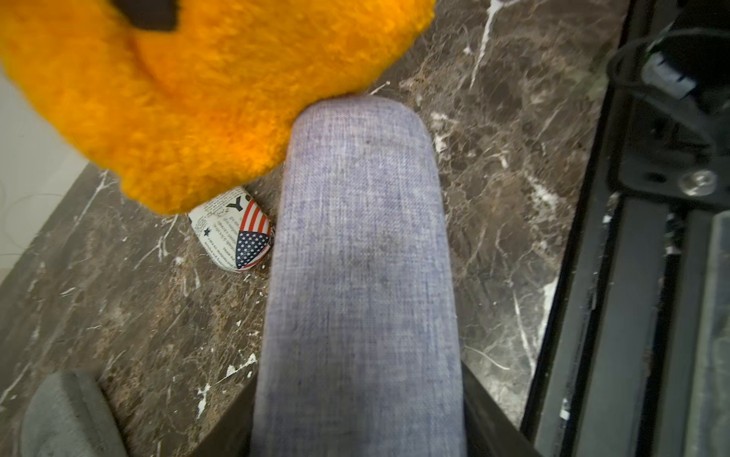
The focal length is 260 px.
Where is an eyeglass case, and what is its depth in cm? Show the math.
Position in the image: (359, 257)
Edge pixels: (271, 276), (451, 276)
Size in the image = 451 − 271 = 180 px
Actual size ≈ 5.7 cm
Depth = focal length × actual size ÷ size in the image = 260 × 5.7 ÷ 180 = 8.2 cm
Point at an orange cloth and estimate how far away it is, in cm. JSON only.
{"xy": [189, 99], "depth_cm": 8.3}
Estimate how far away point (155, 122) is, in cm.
8.0
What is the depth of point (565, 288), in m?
0.165
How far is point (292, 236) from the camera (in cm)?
8.1
